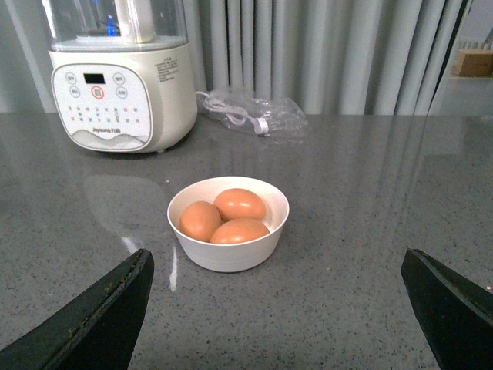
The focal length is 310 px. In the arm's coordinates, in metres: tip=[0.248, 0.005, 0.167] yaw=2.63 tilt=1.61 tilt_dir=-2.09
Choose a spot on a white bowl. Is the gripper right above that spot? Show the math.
White bowl: pixel (243, 256)
Where the gripper would land: below the picture
Gap right in the picture ≈ -0.014 m
Gap up in the picture ≈ 0.133 m
Picture right, in the arm's axes = (cos(yaw), sin(yaw)) = (cos(2.63), sin(2.63)) = (-0.872, 0.490)
Picture up, in the arm's axes = (-sin(yaw), cos(yaw)) = (-0.490, -0.872)
Move = gap right × picture right + gap up × picture up = -0.014 × (-0.872, 0.490) + 0.133 × (-0.490, -0.872) = (-0.053, -0.123) m
Goal = tip + move = (0.248, 0.005) + (-0.053, -0.123) = (0.195, -0.118) m
Distance to move = √((-0.053)² + (-0.123)²) = 0.134 m
Lined up (within 0.02 m)? 0.134 ≥ 0.02, so no
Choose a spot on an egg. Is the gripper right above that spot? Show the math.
Egg: pixel (240, 230)
Where the gripper would land: below the picture
Gap right in the picture ≈ -0.016 m
Gap up in the picture ≈ 0.149 m
Picture right, in the arm's axes = (cos(yaw), sin(yaw)) = (cos(2.63), sin(2.63)) = (-0.872, 0.490)
Picture up, in the arm's axes = (-sin(yaw), cos(yaw)) = (-0.490, -0.872)
Move = gap right × picture right + gap up × picture up = -0.016 × (-0.872, 0.490) + 0.149 × (-0.490, -0.872) = (-0.059, -0.138) m
Goal = tip + move = (0.248, 0.005) + (-0.059, -0.138) = (0.189, -0.133) m
Distance to move = √((-0.059)² + (-0.138)²) = 0.150 m
Lined up (within 0.02 m)? 0.150 ≥ 0.02, so no
